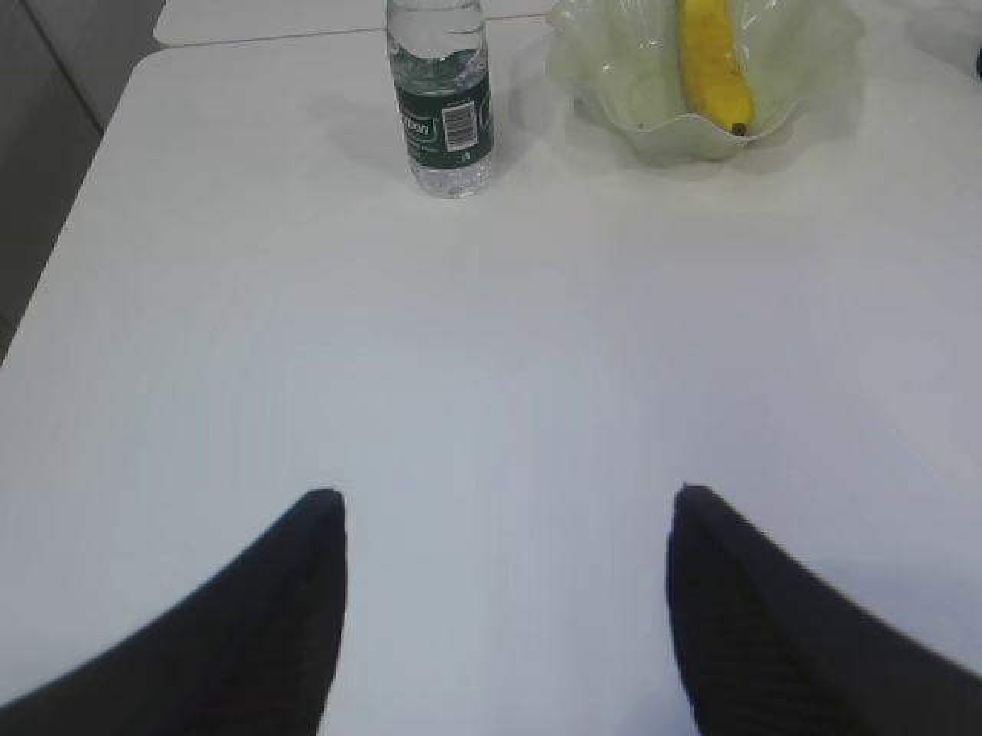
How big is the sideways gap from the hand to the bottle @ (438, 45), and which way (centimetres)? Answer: Roughly 3.5 cm left for the bottle @ (438, 45).
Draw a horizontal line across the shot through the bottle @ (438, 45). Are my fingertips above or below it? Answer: In the shot, the fingertips are below the bottle @ (438, 45).
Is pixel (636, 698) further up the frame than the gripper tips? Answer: No.
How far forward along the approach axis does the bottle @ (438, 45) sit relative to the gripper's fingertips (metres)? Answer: Approximately 0.363 m.
